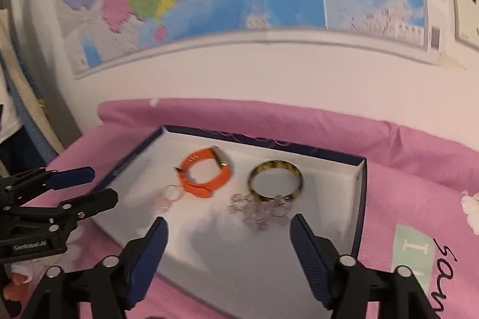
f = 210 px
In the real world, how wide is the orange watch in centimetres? 6 cm.
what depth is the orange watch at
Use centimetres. 23 cm.
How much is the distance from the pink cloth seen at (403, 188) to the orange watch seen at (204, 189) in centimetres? 22 cm.
